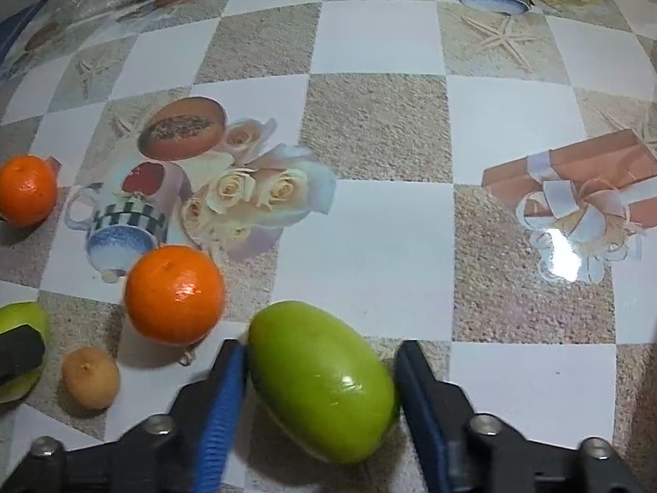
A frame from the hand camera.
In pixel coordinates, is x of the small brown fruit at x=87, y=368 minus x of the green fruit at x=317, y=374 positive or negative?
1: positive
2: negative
2
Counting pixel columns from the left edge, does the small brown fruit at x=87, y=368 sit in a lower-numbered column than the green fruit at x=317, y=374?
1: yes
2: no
1
